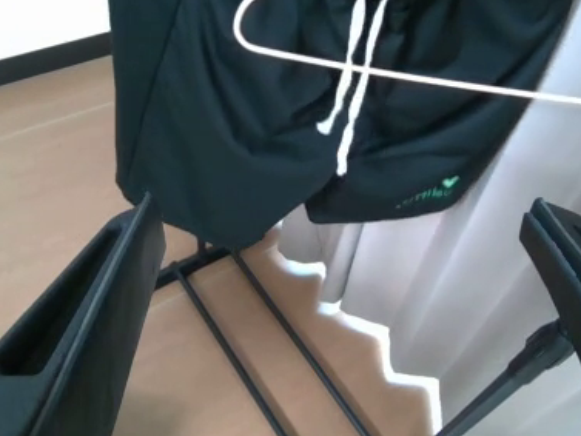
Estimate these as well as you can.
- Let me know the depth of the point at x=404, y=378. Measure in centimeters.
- 113.6 cm or so.
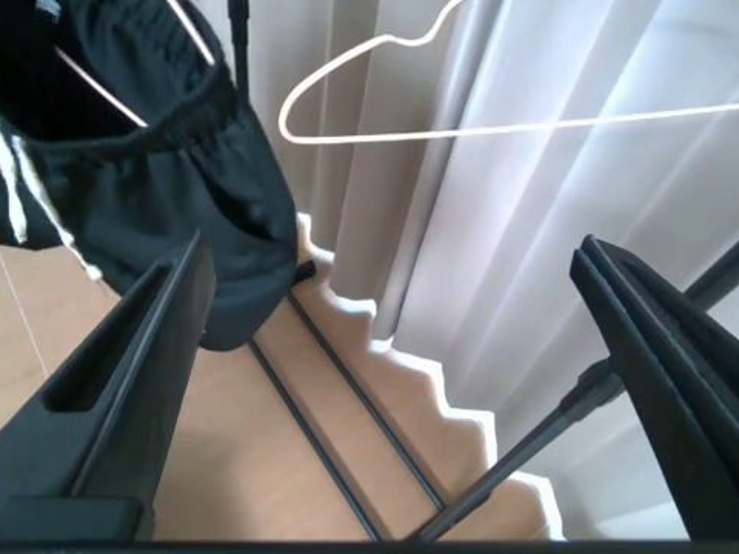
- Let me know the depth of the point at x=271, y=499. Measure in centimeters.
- 100.9 cm or so.
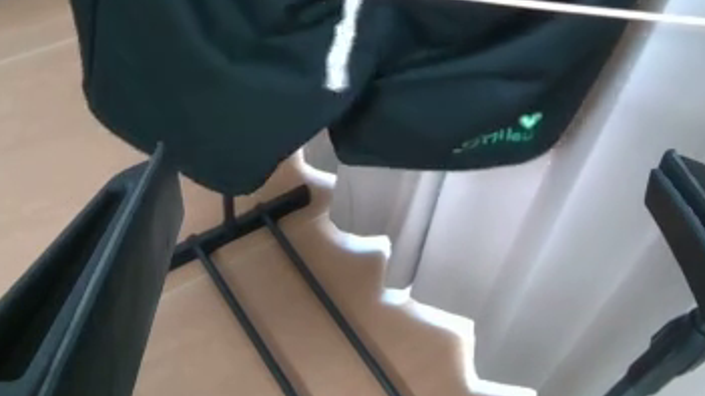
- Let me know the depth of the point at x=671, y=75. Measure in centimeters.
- 62.9 cm or so.
